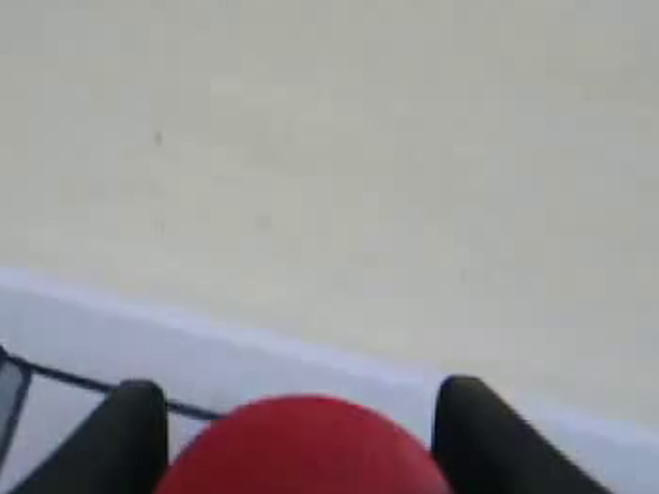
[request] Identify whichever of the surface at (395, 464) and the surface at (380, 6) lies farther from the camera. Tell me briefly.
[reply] Farther: the surface at (380, 6)
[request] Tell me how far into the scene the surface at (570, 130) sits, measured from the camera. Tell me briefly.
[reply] It's roughly 9.2 inches from the lens.
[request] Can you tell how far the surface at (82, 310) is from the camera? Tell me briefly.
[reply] Looks like 8.2 inches.
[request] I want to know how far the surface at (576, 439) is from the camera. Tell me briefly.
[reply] Depth: 8.2 inches.
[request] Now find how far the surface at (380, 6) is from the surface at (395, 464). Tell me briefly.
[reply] Best guess: 6.4 inches.
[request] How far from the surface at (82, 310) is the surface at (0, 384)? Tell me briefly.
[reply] Somewhere around 0.9 inches.
